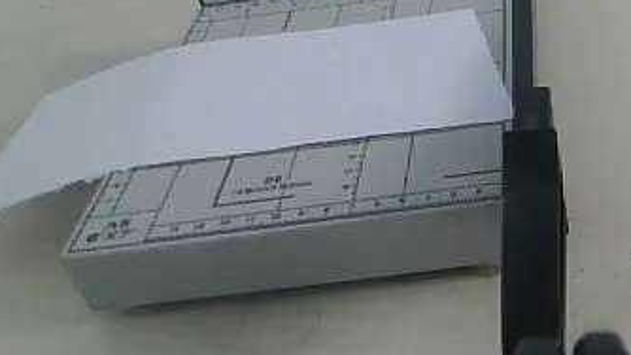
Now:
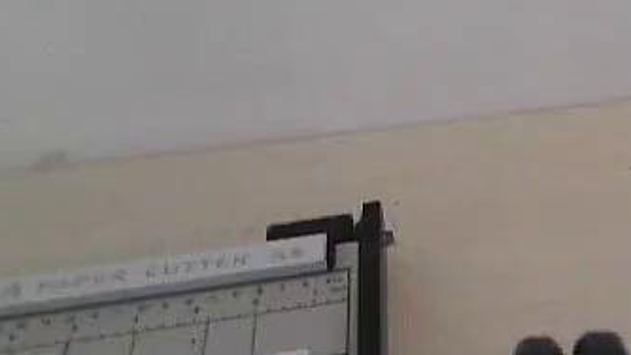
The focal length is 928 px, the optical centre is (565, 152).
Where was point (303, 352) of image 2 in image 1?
[470, 10]
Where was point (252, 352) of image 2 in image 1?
[430, 11]
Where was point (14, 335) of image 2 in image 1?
[249, 9]
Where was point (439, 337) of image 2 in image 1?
[580, 30]
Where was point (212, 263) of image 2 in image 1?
out of view
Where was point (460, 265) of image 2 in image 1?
out of view
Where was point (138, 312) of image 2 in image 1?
out of view
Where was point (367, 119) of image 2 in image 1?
out of view
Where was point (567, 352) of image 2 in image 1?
on the gripper
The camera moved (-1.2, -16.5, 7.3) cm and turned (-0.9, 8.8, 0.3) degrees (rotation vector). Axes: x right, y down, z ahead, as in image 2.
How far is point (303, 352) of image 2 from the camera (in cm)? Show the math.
Same point in image 1: (470, 10)
Lens distortion: small
With the camera's turn undone = (470, 10) rotated by (0.9, -8.8, -0.3) degrees = (321, -8)
Disparity in y = -8 - 352 = -360 px
Pixels from centre = -8 - 152 = -160 px
Depth = (focal length * move down - pixels from centre * move ahead) / disparity = (928 * (-16.5) - (-160) * 7.3) / (-360) = (-15312 - (-1168)) / (-360) = -14144 / (-360) = 39.3 cm
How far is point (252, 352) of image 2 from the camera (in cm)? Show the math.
Same point in image 1: (430, 11)
Lens distortion: small
With the camera's turn undone = (430, 11) rotated by (0.9, -8.8, -0.3) degrees = (279, -8)
Disparity in y = -8 - 352 = -360 px
Pixels from centre = -8 - 152 = -160 px
Depth = (focal length * move down - pixels from centre * move ahead) / disparity = (928 * (-16.5) - (-160) * 7.3) / (-360) = (-15312 - (-1168)) / (-360) = -14144 / (-360) = 39.3 cm
